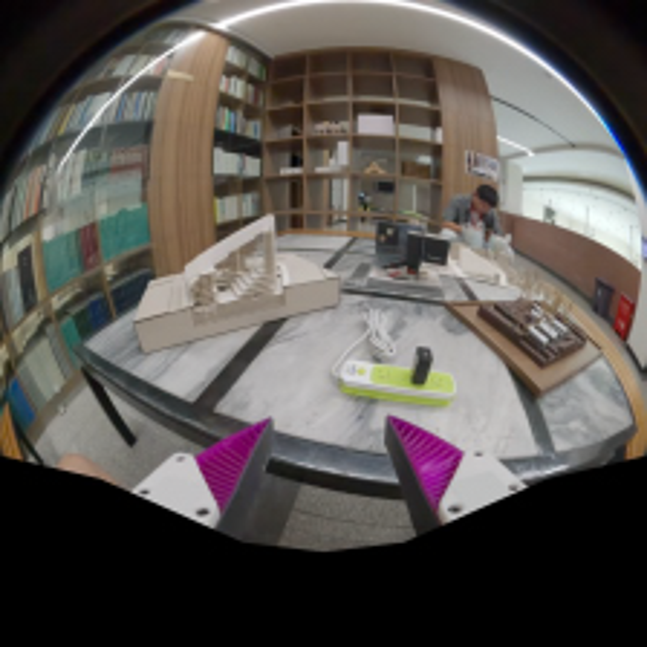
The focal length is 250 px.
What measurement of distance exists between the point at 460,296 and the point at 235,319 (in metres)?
0.76

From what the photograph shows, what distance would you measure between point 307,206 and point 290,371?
2973mm

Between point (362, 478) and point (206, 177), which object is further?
point (206, 177)

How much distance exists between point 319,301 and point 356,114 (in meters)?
3.24

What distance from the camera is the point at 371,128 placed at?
92.09 inches

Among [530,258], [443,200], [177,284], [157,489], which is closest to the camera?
[157,489]

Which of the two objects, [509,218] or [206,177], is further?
[509,218]

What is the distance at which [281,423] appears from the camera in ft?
1.16

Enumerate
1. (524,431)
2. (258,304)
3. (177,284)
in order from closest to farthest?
(524,431) < (258,304) < (177,284)

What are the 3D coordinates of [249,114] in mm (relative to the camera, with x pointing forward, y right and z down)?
(2287, -959, -2699)

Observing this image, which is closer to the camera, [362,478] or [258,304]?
[362,478]

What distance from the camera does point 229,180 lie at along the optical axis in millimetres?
2383

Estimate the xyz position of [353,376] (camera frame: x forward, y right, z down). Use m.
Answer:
(0.407, 0.049, 0.089)

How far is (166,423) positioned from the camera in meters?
0.35

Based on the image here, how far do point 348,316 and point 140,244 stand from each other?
5.190 ft

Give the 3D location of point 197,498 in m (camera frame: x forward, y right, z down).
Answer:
(0.067, -0.046, 0.065)

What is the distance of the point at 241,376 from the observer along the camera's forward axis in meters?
0.45

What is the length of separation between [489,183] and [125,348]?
3417 mm

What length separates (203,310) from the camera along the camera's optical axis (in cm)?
53.2

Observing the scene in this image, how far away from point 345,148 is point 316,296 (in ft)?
8.88

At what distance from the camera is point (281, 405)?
1.264 feet

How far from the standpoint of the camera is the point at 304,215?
3.11 meters

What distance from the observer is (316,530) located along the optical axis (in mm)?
526
